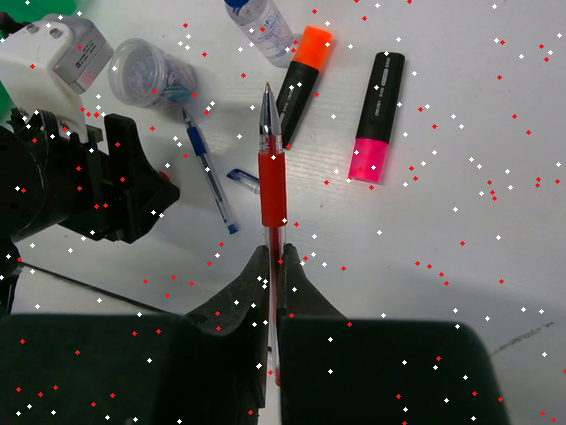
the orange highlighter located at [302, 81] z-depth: 29.5 cm
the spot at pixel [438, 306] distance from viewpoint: 27.5 cm
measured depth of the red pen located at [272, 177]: 13.0 cm
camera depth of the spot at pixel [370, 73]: 29.3 cm
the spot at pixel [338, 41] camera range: 30.1 cm
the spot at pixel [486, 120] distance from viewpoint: 26.5 cm
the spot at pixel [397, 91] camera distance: 27.7 cm
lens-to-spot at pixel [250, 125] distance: 32.6 cm
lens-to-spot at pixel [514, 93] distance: 25.9 cm
